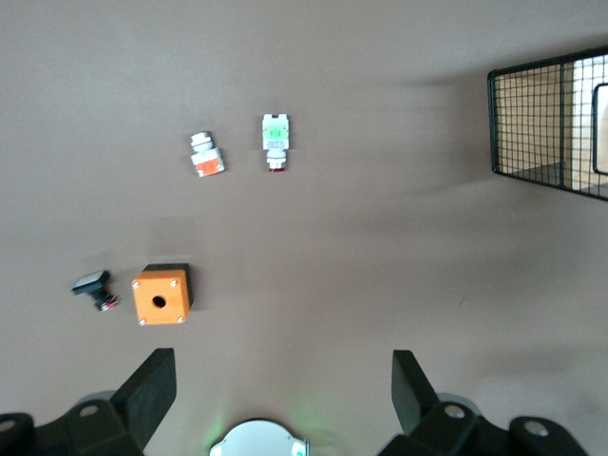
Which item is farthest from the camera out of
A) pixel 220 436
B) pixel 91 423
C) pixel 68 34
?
pixel 220 436

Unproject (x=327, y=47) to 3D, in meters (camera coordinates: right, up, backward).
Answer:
(0.029, 0.269, -0.532)

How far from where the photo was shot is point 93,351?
0.654m

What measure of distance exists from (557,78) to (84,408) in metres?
0.551

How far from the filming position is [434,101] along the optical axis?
0.565 meters

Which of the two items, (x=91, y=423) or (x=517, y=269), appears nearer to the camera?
(x=91, y=423)

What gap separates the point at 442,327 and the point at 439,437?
64.7 cm

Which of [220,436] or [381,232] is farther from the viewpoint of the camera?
[220,436]

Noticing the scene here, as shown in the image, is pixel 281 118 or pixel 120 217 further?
pixel 120 217

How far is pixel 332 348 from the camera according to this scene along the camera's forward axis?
68.6 cm

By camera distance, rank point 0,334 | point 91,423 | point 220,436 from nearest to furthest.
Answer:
point 91,423
point 0,334
point 220,436

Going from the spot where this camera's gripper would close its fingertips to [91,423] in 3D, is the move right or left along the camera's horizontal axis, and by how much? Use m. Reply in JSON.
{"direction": "left", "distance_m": 0.048}

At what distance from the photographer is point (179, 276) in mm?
567

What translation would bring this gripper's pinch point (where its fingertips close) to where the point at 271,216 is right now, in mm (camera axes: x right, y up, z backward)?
(-48, 88, -437)

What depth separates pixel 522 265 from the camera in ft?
2.168

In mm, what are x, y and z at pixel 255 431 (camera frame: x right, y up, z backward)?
(-102, -391, -717)

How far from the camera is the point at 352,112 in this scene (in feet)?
1.843

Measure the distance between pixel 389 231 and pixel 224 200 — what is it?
0.908 feet

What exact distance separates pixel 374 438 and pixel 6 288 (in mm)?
740

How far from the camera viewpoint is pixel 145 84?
529mm

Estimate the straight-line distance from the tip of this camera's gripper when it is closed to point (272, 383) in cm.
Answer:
58.6

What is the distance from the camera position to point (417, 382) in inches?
4.89

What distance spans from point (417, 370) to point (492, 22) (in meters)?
0.587

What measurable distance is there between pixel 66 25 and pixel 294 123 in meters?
0.338

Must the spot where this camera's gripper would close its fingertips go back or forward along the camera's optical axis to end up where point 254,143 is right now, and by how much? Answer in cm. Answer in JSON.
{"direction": "forward", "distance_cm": 40.2}

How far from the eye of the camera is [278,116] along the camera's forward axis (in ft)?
1.771

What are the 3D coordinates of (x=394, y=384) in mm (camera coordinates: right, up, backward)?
(35, -61, -146)
